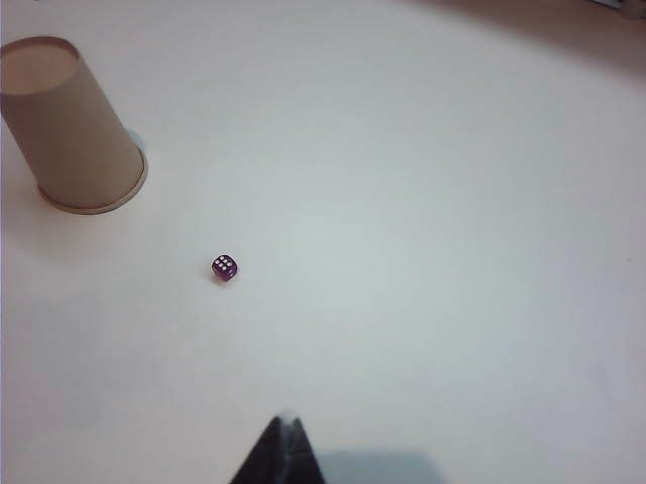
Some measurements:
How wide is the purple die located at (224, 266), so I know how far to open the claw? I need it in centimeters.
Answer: 1.7 cm.
